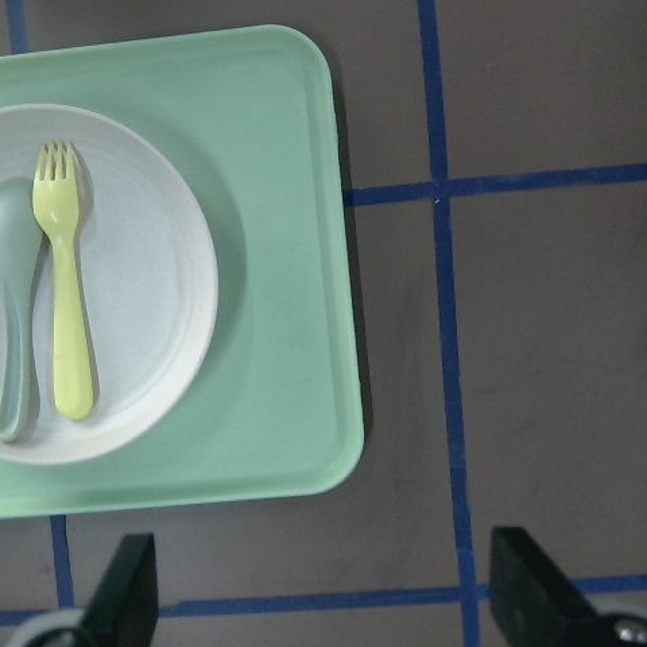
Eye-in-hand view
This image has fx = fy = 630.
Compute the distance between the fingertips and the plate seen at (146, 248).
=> approximately 9.7 inches
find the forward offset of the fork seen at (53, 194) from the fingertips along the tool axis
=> approximately 8.2 inches
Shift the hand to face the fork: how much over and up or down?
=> left by 5.5 inches, up by 4.4 inches
